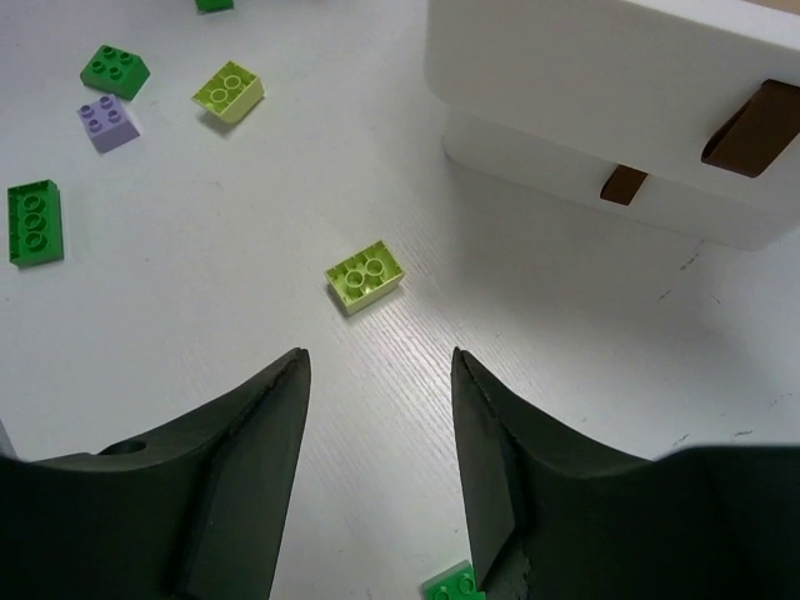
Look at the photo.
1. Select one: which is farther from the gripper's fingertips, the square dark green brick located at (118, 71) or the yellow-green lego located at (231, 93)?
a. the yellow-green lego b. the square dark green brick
b. the square dark green brick
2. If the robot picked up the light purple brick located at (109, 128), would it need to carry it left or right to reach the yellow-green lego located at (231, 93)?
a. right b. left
a. right
